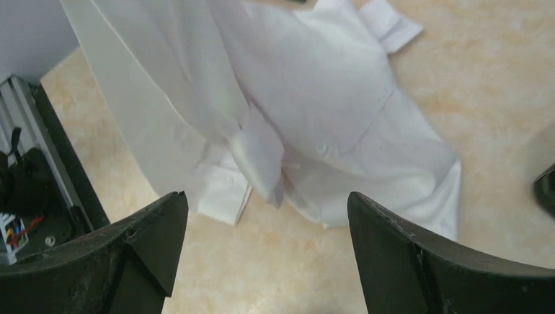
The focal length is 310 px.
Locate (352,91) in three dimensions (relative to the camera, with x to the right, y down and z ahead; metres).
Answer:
(0.098, -0.086, 0.410)

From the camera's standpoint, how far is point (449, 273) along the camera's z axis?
0.065 m

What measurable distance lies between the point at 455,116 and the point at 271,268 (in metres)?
0.295

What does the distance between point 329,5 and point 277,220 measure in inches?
12.14

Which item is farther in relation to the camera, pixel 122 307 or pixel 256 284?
pixel 256 284

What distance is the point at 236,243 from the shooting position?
40.2cm

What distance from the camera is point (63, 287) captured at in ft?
0.198

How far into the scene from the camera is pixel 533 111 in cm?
36.6

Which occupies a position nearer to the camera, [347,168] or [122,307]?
[122,307]

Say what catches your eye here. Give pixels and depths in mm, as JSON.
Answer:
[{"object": "shirt", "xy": [313, 89], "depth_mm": 411}]

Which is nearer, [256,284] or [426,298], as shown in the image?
[426,298]

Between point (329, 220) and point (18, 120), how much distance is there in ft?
1.994

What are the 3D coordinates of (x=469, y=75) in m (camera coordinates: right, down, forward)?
(0.246, -0.105, 0.399)

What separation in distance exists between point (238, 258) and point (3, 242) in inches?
15.93

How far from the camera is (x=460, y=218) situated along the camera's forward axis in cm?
34.9

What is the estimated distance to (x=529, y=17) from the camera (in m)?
0.405

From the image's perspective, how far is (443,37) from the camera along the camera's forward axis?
425 mm

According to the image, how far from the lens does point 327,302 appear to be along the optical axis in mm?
354
